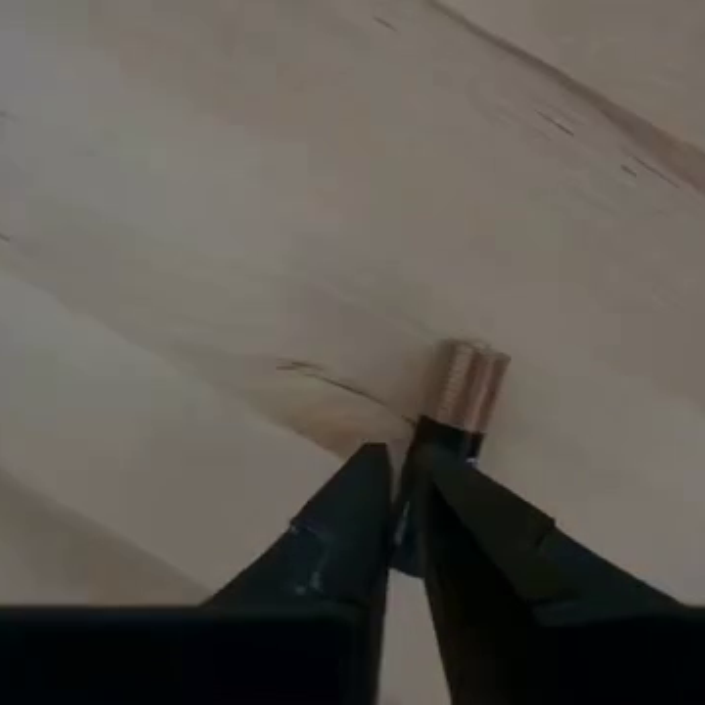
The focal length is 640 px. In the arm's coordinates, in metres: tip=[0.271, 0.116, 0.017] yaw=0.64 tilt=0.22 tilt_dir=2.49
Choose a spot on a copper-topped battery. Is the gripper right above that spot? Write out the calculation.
Copper-topped battery: at (467, 378)
Spot straight below the gripper: (401, 423)
Offset right in the image: about 0.013 m
Offset up in the image: about 0.011 m
Image right, in the arm's axes = (cos(yaw), sin(yaw)) = (cos(0.64), sin(0.64)) = (0.802, 0.597)
Image up, in the arm's axes = (-sin(yaw), cos(yaw)) = (-0.597, 0.802)
Move = offset right * image right + offset up * image up = 0.013 * (0.802, 0.597) + 0.011 * (-0.597, 0.802) = (0.004, 0.017) m
New position = tip + move = (0.271, 0.116) + (0.004, 0.017) = (0.275, 0.133) m
Length of the move = sqrt(0.004^2 + 0.017^2) = 0.017 m
Lined up (within 0.02 m)? 0.017 < 0.02, so yes
